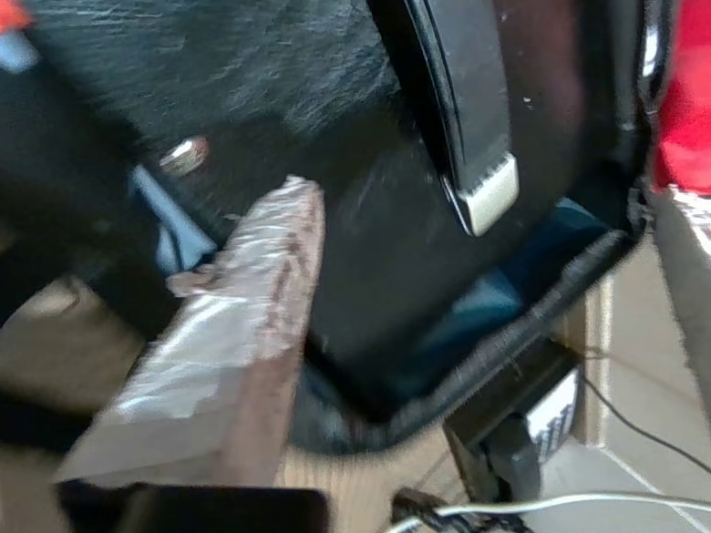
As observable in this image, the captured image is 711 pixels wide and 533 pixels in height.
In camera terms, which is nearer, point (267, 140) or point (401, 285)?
point (267, 140)

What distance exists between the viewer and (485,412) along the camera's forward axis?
614 mm

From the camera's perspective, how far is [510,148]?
0.207 meters

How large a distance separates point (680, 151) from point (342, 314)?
0.161 metres

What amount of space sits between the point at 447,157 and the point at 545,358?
498 millimetres

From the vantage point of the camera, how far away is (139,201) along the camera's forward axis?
0.520ft

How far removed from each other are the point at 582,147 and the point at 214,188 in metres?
0.155

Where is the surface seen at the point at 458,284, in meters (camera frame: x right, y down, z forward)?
(0.045, 0.008, 0.253)

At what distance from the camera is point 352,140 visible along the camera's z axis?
0.181 metres

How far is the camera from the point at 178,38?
0.465 feet

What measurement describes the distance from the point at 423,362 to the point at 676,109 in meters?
0.153

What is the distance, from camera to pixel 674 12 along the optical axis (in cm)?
20.3

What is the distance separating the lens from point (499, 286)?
260 mm

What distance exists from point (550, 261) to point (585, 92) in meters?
0.076

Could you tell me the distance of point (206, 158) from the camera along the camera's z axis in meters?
0.162

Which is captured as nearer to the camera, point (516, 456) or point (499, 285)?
point (499, 285)

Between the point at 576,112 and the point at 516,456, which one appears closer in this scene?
the point at 576,112

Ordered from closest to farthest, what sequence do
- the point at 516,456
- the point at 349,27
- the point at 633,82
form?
the point at 349,27, the point at 633,82, the point at 516,456

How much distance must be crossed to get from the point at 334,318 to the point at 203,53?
4.23 inches

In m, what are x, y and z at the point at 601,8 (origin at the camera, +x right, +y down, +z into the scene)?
(0.089, -0.094, 0.201)

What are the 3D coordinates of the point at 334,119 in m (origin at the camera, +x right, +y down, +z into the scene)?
(-0.006, -0.043, 0.175)

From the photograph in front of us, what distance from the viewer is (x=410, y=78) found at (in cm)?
17.8

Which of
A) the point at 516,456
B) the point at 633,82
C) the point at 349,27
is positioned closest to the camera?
the point at 349,27
